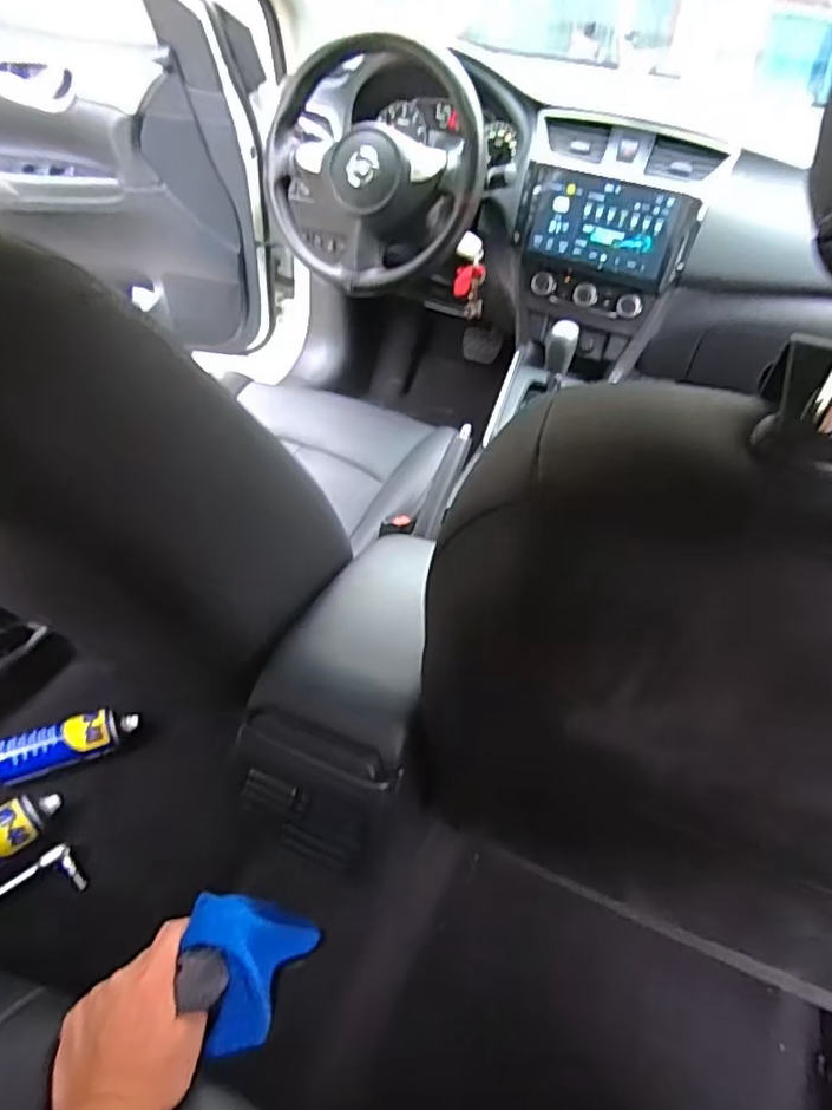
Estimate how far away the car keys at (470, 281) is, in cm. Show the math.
Edge pixels: (475, 233), (466, 318)
Real size ≈ 14.9 cm
Apparent size = √((475 - 466)² + (318 - 233)²) = 85 px
Focal length ≈ 670 px
Distance = focal length × real size / apparent size = 670 × 14.9 / 85 = 117.4 cm
